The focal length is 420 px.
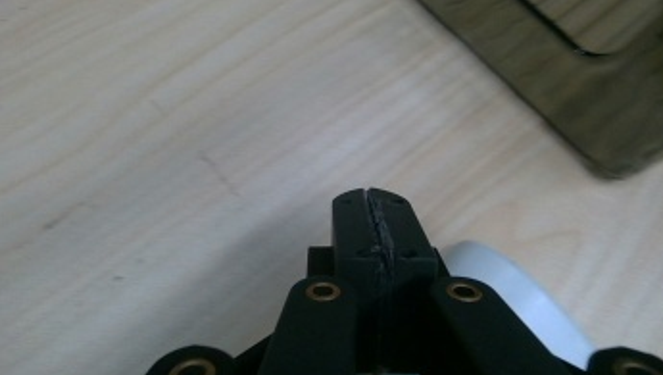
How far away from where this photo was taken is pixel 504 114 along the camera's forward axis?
15.3cm

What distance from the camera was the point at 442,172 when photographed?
0.141 meters

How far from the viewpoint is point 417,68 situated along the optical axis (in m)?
0.156

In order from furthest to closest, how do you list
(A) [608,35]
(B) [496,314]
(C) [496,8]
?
(C) [496,8] → (A) [608,35] → (B) [496,314]

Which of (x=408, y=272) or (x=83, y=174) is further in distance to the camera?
(x=83, y=174)

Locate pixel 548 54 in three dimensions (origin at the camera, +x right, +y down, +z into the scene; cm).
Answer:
(6.9, -4.2, 13.4)

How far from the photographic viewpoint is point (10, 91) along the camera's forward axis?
13.6 cm

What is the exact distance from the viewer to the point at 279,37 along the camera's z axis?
0.155 meters

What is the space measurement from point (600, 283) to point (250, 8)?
155mm

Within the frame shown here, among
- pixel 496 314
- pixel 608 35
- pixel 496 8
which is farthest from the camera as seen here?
pixel 496 8

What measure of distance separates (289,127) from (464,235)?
0.067 metres

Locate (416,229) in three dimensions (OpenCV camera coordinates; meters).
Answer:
(0.017, 0.009, 0.085)

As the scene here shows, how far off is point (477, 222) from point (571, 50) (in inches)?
2.33

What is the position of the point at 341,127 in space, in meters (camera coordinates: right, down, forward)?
(0.003, -0.020, 0.143)

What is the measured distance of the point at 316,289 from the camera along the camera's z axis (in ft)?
0.238

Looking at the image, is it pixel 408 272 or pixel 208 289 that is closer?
pixel 408 272

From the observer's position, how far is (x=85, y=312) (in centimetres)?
11.4

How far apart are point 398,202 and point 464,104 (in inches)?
2.86

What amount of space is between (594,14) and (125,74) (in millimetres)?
146

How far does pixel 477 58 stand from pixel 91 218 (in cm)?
14.5

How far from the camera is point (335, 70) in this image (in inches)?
5.99

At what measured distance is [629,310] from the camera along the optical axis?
130 mm
